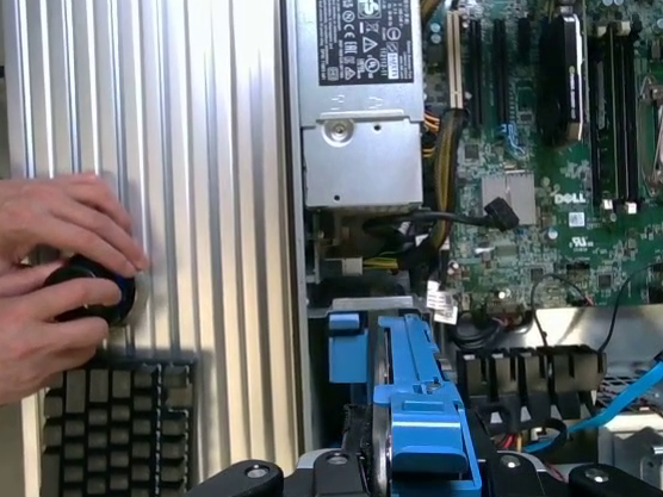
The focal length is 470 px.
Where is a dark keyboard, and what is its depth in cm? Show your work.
Pixel: (116, 461)
Endpoints: (43, 441), (192, 445)
Size in pixels = √((192 - 43)² + (445 - 441)²) = 149 px
Actual size ≈ 12.1 cm
Depth = focal length · actual size / size in pixels = 470 · 12.1 / 149 = 38.2 cm
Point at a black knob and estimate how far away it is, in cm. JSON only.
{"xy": [79, 267], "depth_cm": 36.8}
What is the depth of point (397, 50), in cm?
24.8
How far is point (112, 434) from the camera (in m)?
0.382
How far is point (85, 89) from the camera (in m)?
0.418
